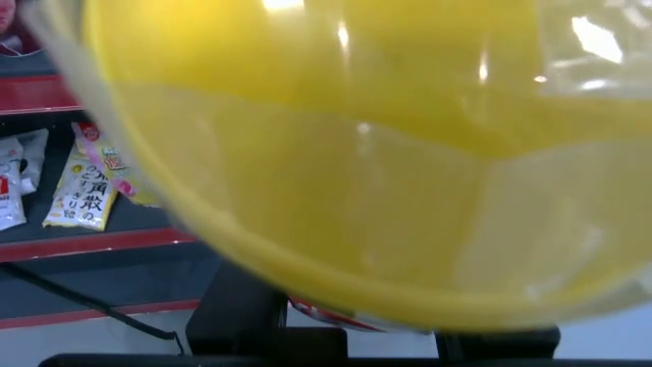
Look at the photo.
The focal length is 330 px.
camera distance: the point at column 21, row 299 less than the point at column 88, row 127?
Answer: No
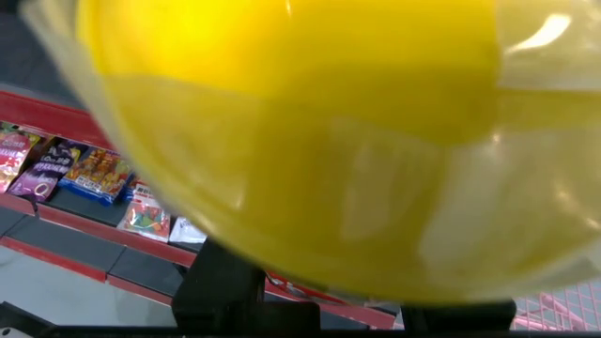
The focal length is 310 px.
camera distance: the point at column 38, row 140 less than the point at column 22, row 68?
Answer: No
